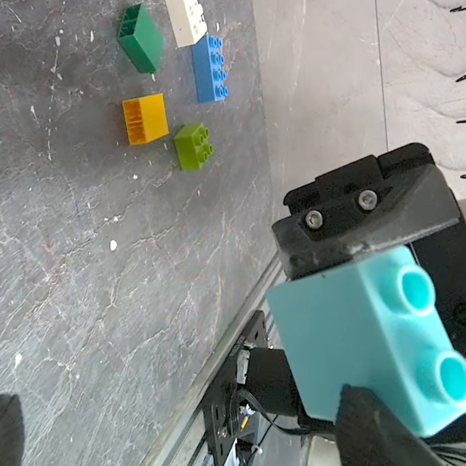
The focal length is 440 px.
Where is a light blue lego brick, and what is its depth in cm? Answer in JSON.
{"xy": [356, 316], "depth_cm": 9.2}
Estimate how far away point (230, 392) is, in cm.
45.1
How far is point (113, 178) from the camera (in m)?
0.311
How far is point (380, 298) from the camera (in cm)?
9.1
